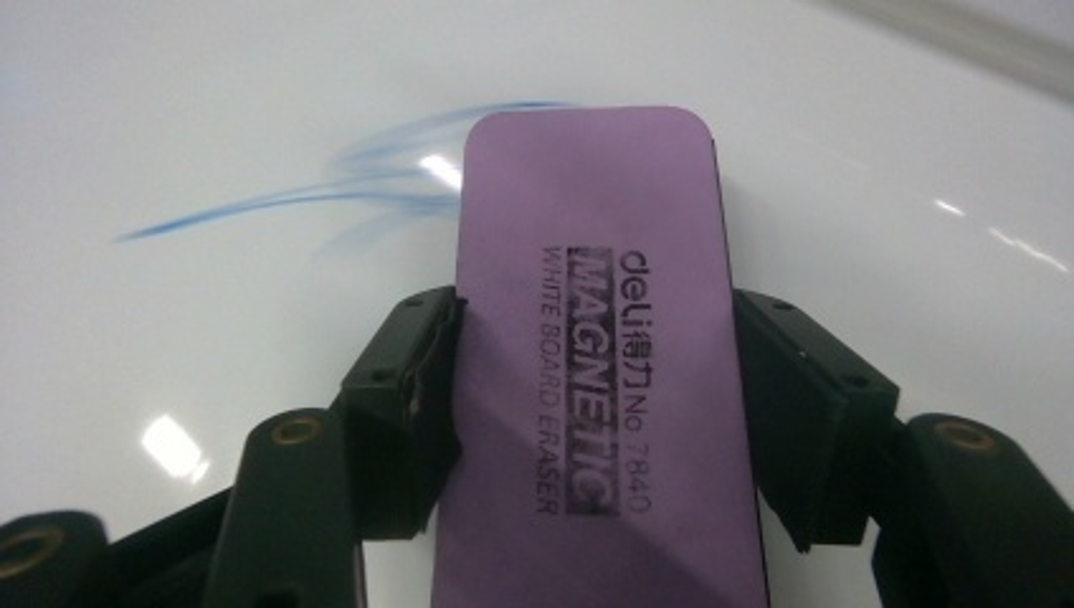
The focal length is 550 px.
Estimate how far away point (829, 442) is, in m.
0.066
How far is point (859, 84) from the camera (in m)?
0.145
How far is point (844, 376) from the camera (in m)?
0.067
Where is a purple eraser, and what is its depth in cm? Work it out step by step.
Location: (599, 502)
Edge pixels: (459, 358), (735, 358)
Span in pixels = 735 - 459 = 276 px
True span ~ 4.3 cm
Distance = focal length * true span / span in pixels = 550 * 4.3 / 276 = 8.6 cm
